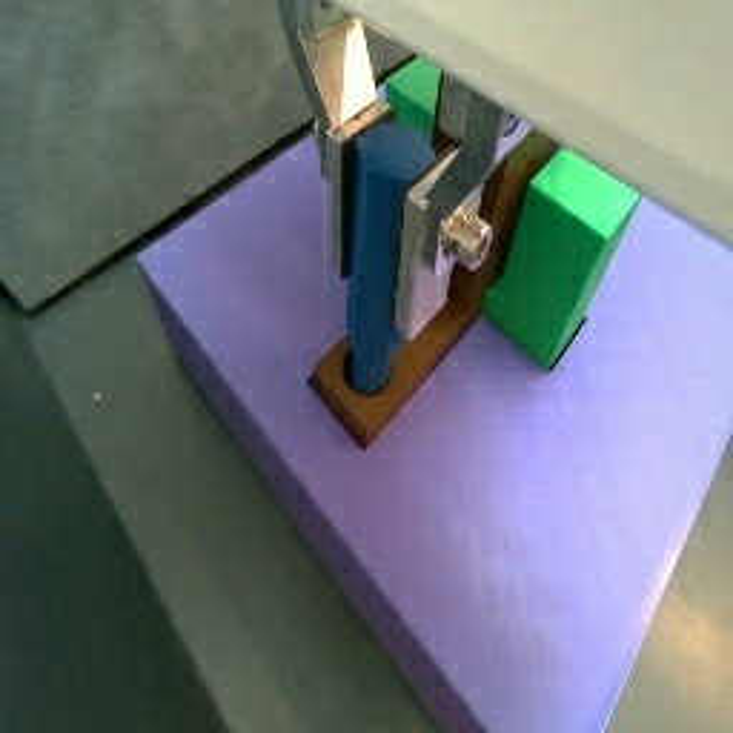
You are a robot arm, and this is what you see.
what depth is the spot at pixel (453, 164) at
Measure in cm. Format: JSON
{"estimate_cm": 10.6}
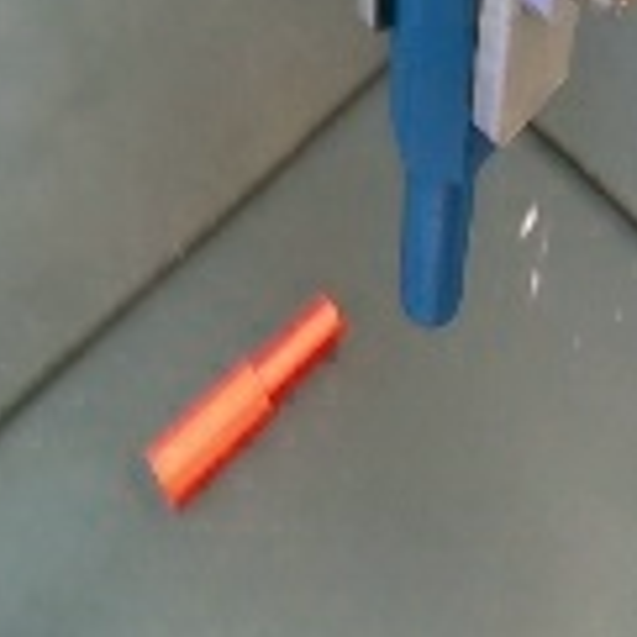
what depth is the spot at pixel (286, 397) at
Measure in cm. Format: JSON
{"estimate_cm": 41.0}
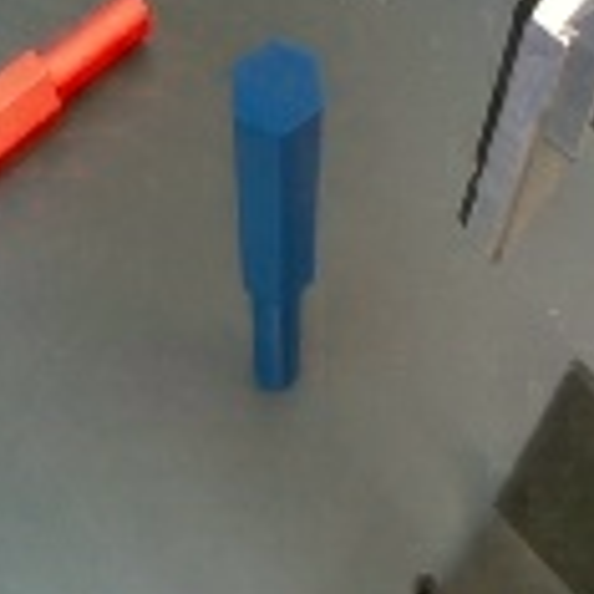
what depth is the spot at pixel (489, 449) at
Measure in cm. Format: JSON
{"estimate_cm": 25.3}
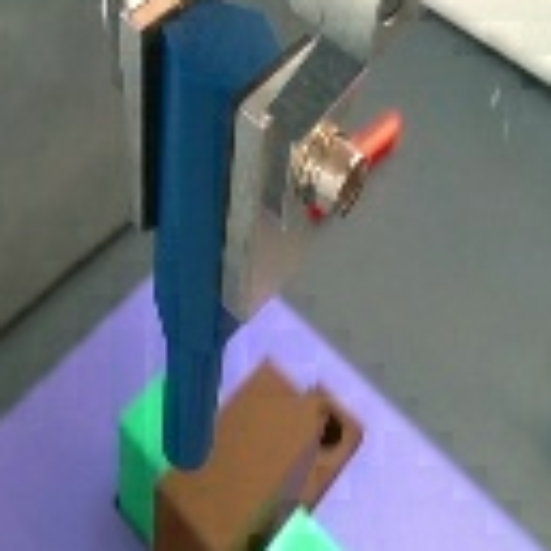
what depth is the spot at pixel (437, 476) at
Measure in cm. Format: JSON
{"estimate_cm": 34.0}
